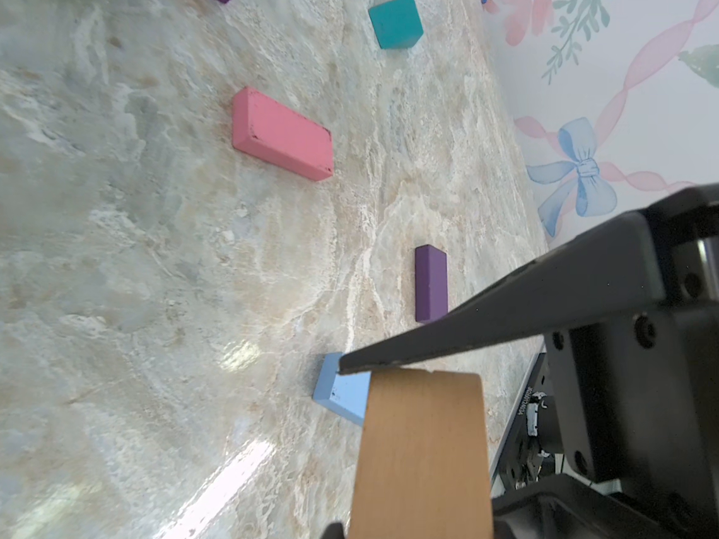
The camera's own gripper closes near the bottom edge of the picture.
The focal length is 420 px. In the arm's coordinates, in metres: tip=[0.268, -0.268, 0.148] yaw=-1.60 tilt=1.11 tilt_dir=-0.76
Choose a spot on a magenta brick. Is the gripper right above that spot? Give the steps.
Magenta brick: at (276, 134)
Where the gripper would land: (417, 537)
Gap right in the picture ≈ 0.033 m (as if seen from straight overhead; perspective puts the point's pixel left of the landing spot)
Gap up in the picture ≈ 0.167 m
Picture right, in the arm's axes = (cos(yaw), sin(yaw)) = (cos(-1.60), sin(-1.60)) = (-0.029, -1.000)
Picture up, in the arm's axes = (-sin(yaw), cos(yaw)) = (1.000, -0.029)
Move = gap right × picture right + gap up × picture up = 0.033 × (-0.029, -1.000) + 0.167 × (1.000, -0.029) = (0.166, -0.038) m
Target = tip + move = (0.268, -0.268) + (0.166, -0.038) = (0.434, -0.306) m
Distance to move = √(0.166² + (-0.038)²) = 0.170 m
Lined up (within 0.02 m)? 0.170 ≥ 0.02, so no
